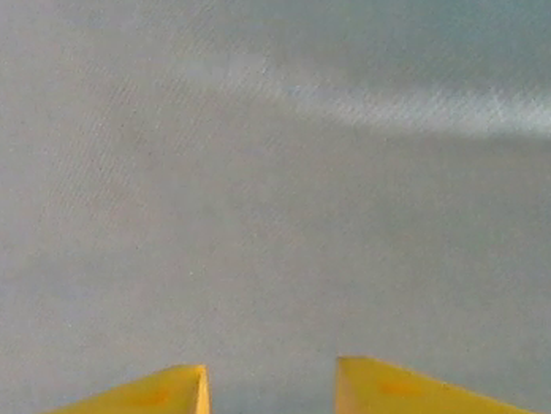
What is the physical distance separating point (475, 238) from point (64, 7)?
0.396ft

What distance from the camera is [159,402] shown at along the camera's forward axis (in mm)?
79

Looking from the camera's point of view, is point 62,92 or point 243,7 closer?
point 243,7

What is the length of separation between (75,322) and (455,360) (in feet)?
0.384

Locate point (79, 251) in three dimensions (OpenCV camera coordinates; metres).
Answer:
(-0.059, 0.013, 0.189)

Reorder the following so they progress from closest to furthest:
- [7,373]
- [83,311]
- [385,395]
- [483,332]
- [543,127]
[385,395] → [543,127] → [483,332] → [83,311] → [7,373]

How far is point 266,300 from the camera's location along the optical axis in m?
0.167

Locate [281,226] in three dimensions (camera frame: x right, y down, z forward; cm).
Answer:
(0.1, 0.5, 15.8)

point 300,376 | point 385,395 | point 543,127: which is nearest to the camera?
point 385,395

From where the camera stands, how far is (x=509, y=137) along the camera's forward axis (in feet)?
0.425

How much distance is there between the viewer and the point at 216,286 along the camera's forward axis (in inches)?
6.78

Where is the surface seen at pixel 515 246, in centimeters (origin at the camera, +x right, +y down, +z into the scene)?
(5.2, 0.9, 13.7)

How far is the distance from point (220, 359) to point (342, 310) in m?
0.043

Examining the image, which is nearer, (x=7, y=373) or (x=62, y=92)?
(x=62, y=92)

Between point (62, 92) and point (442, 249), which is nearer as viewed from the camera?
point (442, 249)

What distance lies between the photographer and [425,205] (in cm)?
14.1

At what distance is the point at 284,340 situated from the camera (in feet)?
0.556

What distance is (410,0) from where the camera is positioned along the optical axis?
5.03 inches

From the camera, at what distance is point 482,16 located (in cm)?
12.3

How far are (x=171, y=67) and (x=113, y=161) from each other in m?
0.034

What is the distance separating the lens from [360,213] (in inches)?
5.85

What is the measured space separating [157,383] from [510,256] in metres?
0.087

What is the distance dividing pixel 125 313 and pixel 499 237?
0.111 metres
